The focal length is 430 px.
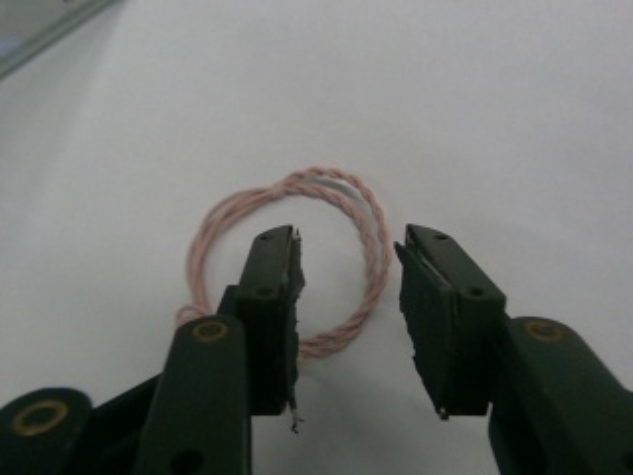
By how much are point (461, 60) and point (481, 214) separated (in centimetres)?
5.7

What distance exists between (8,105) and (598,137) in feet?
0.672

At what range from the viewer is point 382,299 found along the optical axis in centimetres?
13.0

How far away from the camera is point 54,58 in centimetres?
15.8

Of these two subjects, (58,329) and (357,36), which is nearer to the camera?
(58,329)

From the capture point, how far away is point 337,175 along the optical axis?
0.458ft

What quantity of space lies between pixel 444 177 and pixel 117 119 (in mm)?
114

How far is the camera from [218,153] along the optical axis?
0.146 metres

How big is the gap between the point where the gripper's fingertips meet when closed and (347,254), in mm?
22

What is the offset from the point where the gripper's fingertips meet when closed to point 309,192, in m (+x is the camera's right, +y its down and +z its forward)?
(-0.010, -0.021, 0.026)

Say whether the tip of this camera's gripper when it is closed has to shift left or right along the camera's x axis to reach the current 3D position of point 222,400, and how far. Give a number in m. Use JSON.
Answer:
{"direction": "left", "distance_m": 0.020}

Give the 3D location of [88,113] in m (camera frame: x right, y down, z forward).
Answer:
(-0.081, -0.044, 0.152)

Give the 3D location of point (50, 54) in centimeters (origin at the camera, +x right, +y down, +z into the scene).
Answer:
(-9.9, -6.8, 15.9)

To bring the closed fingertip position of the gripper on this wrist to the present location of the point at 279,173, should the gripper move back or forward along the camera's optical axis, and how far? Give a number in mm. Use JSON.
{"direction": "forward", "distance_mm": 30}

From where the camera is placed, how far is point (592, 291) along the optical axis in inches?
5.07

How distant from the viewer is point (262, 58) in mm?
155

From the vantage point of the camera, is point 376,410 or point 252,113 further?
point 252,113

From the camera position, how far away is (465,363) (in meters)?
0.074

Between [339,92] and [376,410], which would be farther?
[339,92]

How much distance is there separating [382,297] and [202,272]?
0.056 meters

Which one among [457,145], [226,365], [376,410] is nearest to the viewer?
[226,365]

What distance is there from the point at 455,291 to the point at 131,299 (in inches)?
4.00

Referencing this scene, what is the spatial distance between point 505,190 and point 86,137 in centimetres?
14.3

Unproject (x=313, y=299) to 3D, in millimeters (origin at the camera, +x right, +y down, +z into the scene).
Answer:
(-1, 19, 131)

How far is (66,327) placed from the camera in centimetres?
13.2

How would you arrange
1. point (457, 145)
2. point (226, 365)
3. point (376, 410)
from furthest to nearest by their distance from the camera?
point (457, 145), point (376, 410), point (226, 365)

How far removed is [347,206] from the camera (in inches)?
5.40
